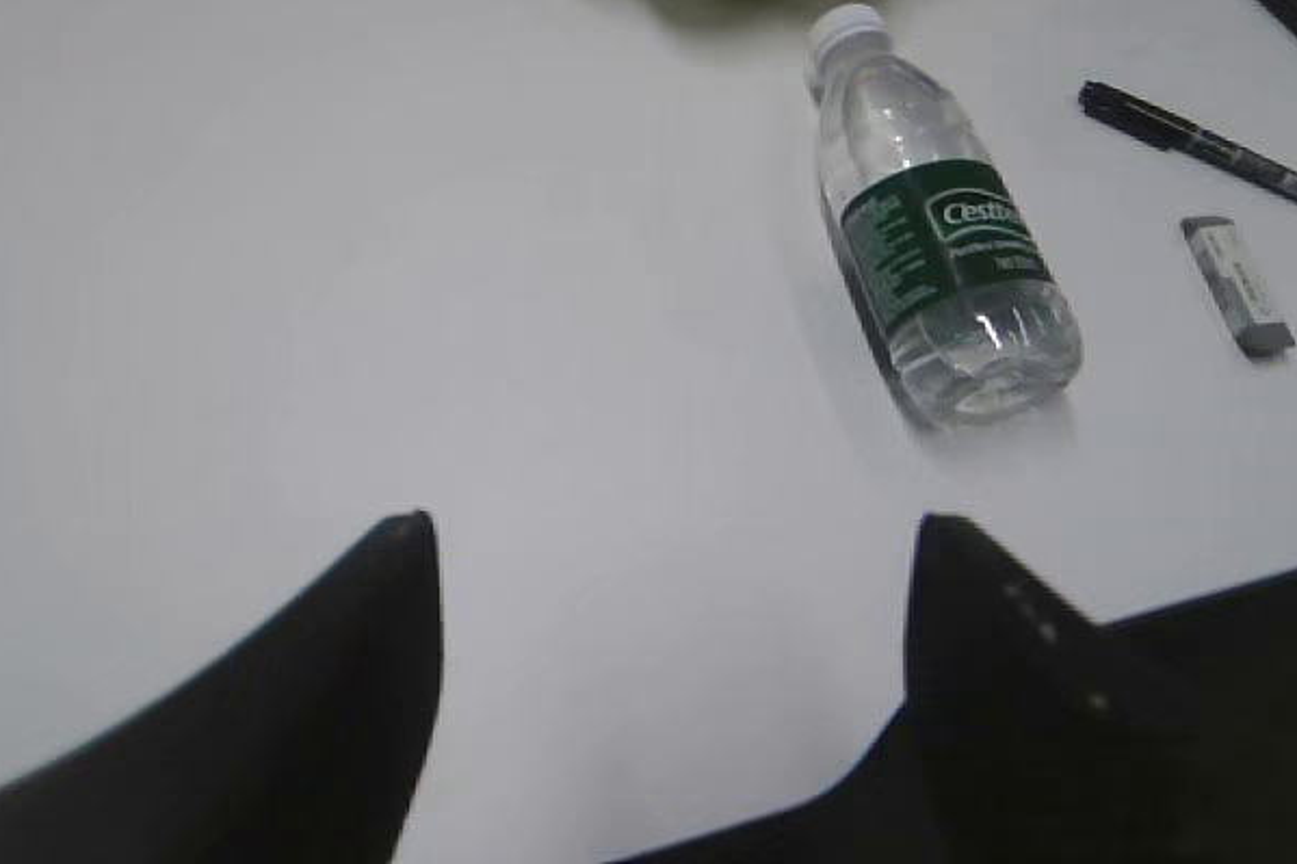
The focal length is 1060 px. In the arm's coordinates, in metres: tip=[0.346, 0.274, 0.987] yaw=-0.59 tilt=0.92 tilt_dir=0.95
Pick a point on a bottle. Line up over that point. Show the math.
Bottle: at (964, 302)
Where the gripper would land: (621, 817)
Gap right in the picture ≈ 0.106 m
Gap up in the picture ≈ 0.146 m
Picture right, in the arm's axes = (cos(yaw), sin(yaw)) = (cos(-0.59), sin(-0.59)) = (0.831, -0.556)
Picture up, in the arm's axes = (-sin(yaw), cos(yaw)) = (0.556, 0.831)
Move = gap right · picture right + gap up · picture up = 0.106 · (0.831, -0.556) + 0.146 · (0.556, 0.831) = (0.169, 0.062) m
New position = tip + move = (0.346, 0.274) + (0.169, 0.062) = (0.515, 0.336) m
Length of the move = √(0.169² + 0.062²) = 0.180 m
Lined up to begin with (within 0.02 m)? 0.180 ≥ 0.02, so no
